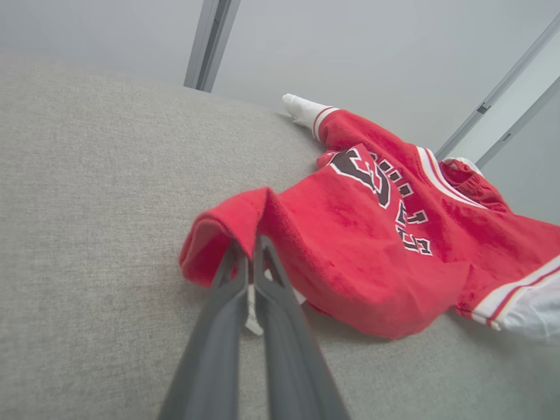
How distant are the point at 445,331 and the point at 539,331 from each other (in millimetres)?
61

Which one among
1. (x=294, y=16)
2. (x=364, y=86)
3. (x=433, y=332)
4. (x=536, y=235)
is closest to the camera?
(x=433, y=332)

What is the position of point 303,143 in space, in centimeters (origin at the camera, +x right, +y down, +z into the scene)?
(2.8, -7.9, 35.4)

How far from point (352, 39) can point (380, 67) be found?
5.01 inches

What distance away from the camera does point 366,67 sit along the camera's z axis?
0.792 metres

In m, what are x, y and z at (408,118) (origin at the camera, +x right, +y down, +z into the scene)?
(0.415, -0.297, 0.975)

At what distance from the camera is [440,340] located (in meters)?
0.213

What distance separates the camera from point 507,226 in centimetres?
28.4

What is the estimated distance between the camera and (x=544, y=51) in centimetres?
92.6

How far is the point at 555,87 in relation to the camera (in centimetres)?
89.5

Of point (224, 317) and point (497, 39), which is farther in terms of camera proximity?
point (497, 39)

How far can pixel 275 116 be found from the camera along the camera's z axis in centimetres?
39.6

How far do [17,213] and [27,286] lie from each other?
4.3 centimetres

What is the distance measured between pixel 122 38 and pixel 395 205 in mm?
582

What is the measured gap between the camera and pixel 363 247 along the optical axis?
17.3 cm

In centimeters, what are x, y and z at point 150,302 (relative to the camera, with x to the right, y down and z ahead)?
(-6.2, 4.5, 13.1)

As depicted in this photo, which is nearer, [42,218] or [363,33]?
[42,218]

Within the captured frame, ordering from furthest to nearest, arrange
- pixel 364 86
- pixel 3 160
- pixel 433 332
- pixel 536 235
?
pixel 364 86 > pixel 536 235 > pixel 433 332 > pixel 3 160

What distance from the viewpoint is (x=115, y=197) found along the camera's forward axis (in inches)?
6.43

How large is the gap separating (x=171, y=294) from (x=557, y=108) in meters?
1.203

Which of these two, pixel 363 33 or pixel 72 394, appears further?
pixel 363 33

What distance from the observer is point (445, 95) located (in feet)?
3.149

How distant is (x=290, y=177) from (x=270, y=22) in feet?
1.707
